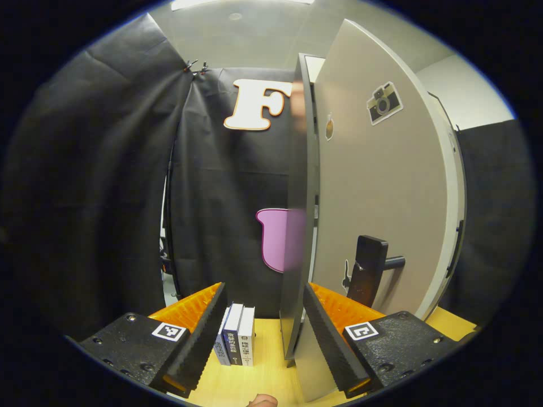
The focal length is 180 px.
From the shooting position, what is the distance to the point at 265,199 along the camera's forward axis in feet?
2.10

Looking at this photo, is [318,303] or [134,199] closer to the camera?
[318,303]

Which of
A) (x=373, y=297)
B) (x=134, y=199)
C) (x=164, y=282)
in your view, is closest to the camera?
(x=373, y=297)

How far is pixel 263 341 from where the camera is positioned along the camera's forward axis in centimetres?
52.7

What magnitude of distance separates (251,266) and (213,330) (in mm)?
586

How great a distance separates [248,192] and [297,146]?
0.970 feet

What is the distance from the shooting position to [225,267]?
0.64m

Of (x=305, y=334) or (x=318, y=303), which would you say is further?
(x=305, y=334)

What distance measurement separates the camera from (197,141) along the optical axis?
24.46 inches

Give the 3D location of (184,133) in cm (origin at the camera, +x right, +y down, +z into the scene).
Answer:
(-33.8, -31.5, 59.9)

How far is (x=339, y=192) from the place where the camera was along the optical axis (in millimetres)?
251

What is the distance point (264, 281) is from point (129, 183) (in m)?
0.63

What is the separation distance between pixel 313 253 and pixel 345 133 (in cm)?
23.6

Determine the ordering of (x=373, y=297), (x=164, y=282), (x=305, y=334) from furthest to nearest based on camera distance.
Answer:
(x=164, y=282)
(x=305, y=334)
(x=373, y=297)

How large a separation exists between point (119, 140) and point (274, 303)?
2.872 ft

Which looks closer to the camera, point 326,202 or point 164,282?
point 326,202

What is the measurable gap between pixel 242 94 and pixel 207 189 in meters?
0.47

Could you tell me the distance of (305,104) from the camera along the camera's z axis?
31.5 cm

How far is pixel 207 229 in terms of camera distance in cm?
62.9

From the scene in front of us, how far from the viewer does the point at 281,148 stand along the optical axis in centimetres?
62.7

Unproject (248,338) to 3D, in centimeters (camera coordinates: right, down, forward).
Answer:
(-5.4, 39.3, 33.8)

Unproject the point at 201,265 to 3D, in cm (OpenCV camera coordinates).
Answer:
(-26.3, 26.7, 61.3)

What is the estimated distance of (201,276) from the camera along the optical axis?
0.61 metres
